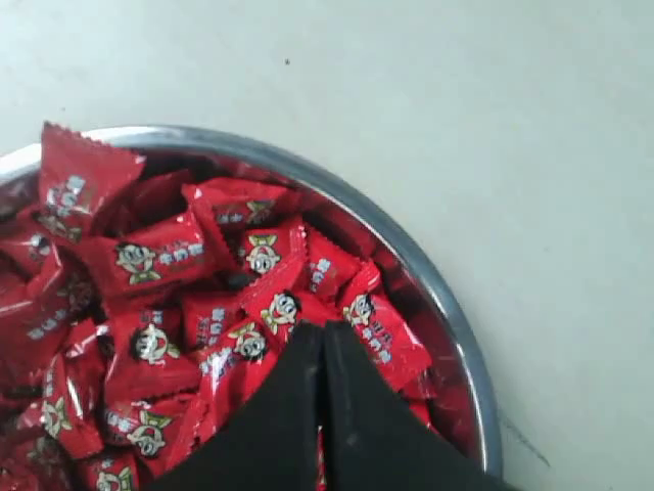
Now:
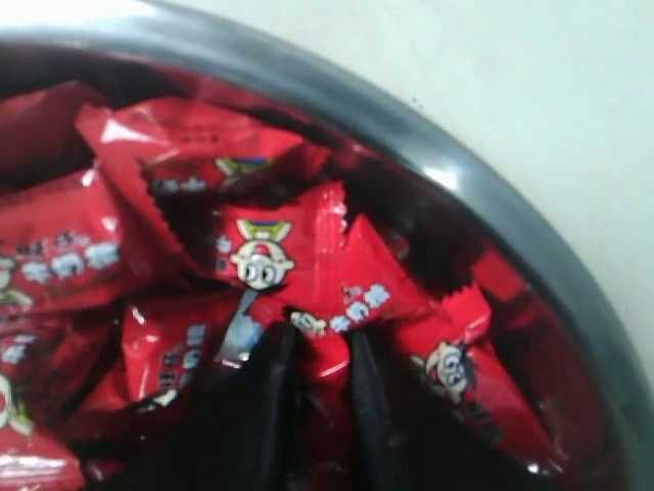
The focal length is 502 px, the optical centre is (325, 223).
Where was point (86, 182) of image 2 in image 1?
[185, 217]
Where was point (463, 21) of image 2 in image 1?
[362, 147]
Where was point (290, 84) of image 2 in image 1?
[282, 168]
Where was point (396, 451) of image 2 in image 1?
on the gripper
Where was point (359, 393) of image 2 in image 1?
on the gripper
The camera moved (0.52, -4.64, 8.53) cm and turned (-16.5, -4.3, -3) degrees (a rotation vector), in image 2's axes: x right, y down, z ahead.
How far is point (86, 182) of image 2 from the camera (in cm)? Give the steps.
In image 1: (185, 217)
Lens distortion: small
Without the rotation = (185, 217) rotated by (16.5, 4.3, 3) degrees = (224, 63)
Disparity in x = 224 - 86 = 138 px
Pixels from centre = 224 - 325 = -101 px
Depth = (focal length * move right - pixels from centre * move ahead) / disparity = (502 * 0.52 - (-101) * 8.53) / 138 = (261.04 - (-861.53)) / 138 = 1122.57 / 138 = 8.1 cm
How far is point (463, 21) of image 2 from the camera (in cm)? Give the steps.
In image 1: (362, 147)
Lens distortion: small
Without the rotation = (362, 147) rotated by (16.5, 4.3, 3) degrees = (414, -10)
Disparity in x = 414 - 463 = -49 px
Pixels from centre = 414 - 325 = 89 px
Depth = (focal length * move right - pixels from centre * move ahead) / disparity = (502 * 0.52 - 89 * 8.53) / (-49) = (261.04 - 759.17) / (-49) = -498.13 / (-49) = 10.2 cm
